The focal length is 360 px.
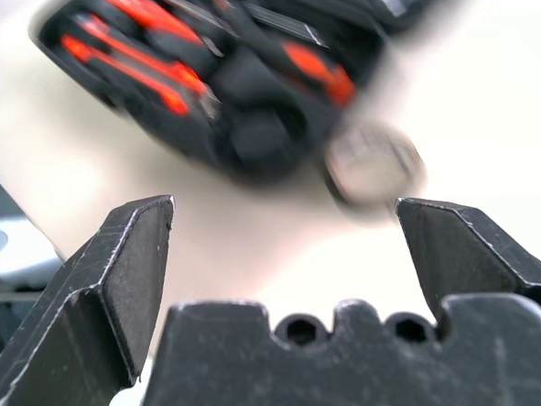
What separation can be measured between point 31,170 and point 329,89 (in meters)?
0.208

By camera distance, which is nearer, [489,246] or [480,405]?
[480,405]

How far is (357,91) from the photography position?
0.711ft

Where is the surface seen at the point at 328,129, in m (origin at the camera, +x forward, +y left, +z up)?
(0.203, -0.032, 0.041)

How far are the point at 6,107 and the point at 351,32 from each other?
0.264m

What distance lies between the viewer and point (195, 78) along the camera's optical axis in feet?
0.788

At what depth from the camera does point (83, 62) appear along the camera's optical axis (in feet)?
0.838

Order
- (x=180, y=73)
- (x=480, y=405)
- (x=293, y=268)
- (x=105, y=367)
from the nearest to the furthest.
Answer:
1. (x=480, y=405)
2. (x=105, y=367)
3. (x=293, y=268)
4. (x=180, y=73)

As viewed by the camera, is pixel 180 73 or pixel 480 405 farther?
pixel 180 73

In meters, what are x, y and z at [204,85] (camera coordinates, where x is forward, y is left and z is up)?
(0.237, 0.043, 0.077)

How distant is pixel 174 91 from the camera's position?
9.12 inches

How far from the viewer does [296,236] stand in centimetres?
20.4

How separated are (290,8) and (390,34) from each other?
0.236 ft

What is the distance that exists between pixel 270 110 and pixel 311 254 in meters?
0.090

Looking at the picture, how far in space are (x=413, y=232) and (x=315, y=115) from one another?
0.413ft

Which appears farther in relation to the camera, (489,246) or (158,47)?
(158,47)

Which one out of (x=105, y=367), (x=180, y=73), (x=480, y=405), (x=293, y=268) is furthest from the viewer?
(x=180, y=73)

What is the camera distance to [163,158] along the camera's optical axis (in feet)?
0.779

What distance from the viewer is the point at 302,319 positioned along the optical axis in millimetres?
52

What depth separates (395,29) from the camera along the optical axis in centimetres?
24.3

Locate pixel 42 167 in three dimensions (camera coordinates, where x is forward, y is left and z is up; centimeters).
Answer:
(24.6, 15.8, 2.5)

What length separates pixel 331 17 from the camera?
0.242 meters

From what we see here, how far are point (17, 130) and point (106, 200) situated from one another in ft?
0.343
